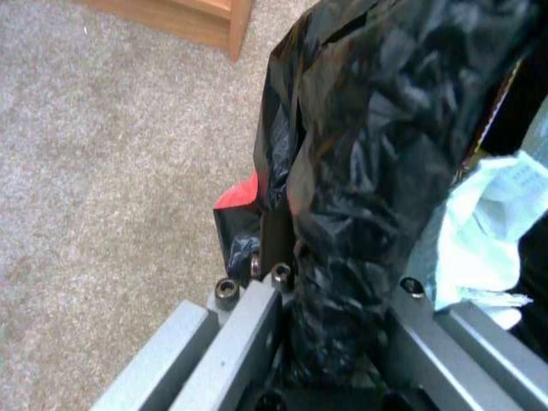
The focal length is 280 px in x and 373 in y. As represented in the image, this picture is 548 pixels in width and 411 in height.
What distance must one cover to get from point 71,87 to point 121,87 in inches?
2.79

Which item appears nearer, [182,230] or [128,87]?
[182,230]

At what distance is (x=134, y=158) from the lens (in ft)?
1.279

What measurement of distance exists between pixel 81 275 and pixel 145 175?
12.0 cm

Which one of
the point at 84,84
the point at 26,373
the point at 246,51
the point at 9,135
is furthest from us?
the point at 246,51

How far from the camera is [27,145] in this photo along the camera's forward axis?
0.373 metres

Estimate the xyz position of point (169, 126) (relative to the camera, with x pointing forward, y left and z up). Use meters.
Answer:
(0.417, 0.156, 0.089)

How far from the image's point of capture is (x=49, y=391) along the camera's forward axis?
28.6 centimetres

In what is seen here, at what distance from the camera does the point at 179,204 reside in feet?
1.239

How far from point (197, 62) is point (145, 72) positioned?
0.083 metres

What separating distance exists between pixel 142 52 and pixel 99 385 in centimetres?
37.3

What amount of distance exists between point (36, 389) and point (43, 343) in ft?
0.110

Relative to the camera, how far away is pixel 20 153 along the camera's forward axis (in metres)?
0.368

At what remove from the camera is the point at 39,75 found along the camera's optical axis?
41.4 centimetres

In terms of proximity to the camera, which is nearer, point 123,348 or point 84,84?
point 123,348

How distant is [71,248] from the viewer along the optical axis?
336 mm

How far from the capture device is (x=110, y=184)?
372 mm

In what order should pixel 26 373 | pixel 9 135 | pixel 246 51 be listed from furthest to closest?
pixel 246 51 > pixel 9 135 > pixel 26 373

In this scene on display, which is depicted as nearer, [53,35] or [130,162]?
[130,162]

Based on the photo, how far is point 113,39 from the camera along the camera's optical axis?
457 millimetres

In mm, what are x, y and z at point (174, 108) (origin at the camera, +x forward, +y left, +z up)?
(429, 154, 112)

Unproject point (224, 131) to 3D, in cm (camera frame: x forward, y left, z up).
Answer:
(43.0, 7.7, 8.6)

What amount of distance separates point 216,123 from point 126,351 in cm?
26.2
